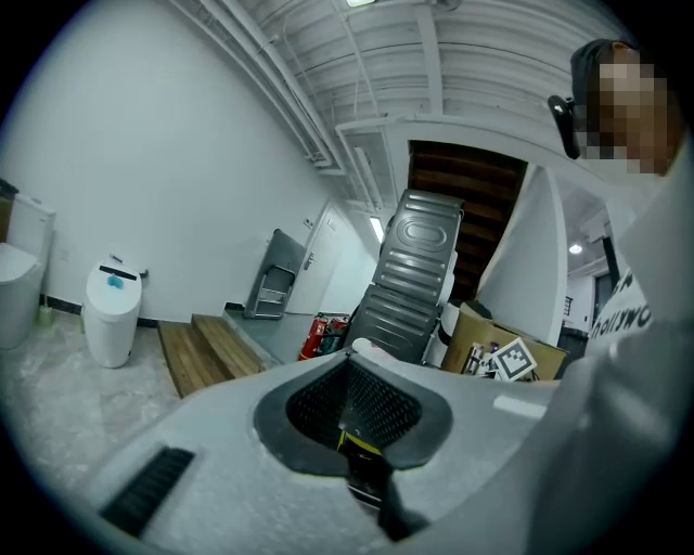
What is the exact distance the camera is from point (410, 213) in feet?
3.83

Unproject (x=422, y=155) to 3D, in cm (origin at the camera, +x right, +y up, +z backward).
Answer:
(83.3, 131.4, -148.3)

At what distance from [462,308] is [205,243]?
7.566ft

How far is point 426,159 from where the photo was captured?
1517mm

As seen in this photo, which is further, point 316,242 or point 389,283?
point 316,242

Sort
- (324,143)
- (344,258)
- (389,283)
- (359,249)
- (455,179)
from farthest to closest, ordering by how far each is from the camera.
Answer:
1. (359,249)
2. (344,258)
3. (324,143)
4. (455,179)
5. (389,283)

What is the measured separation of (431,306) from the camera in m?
0.97

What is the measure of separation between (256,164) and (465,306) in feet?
7.89

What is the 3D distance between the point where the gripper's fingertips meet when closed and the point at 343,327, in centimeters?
162.2

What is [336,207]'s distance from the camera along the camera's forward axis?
2.96 m

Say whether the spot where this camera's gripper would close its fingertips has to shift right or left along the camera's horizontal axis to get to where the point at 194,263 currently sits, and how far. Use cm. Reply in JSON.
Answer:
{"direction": "left", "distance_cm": 146.3}

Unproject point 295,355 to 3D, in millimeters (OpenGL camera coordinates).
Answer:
(-496, -783, -1451)

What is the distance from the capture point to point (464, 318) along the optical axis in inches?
35.38

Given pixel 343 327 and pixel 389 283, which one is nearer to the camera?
pixel 389 283

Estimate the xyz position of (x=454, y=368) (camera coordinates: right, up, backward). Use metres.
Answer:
(0.615, -0.537, -0.759)

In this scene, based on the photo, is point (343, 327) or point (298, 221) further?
point (298, 221)

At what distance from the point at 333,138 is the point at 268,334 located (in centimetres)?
240.7

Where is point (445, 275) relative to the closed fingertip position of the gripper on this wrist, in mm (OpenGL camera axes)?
(636, 42, -871)

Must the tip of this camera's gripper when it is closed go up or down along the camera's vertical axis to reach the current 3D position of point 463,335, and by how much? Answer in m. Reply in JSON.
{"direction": "down", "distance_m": 0.310}

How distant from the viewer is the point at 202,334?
3.723 feet

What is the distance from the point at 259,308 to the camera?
180.6 centimetres

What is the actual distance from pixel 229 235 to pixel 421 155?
88.69 inches

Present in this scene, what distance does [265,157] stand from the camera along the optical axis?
4.956 feet

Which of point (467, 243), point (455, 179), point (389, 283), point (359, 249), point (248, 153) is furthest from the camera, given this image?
point (359, 249)

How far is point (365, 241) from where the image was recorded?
4.55m

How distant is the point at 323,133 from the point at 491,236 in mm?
2363

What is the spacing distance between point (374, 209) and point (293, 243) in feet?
5.45
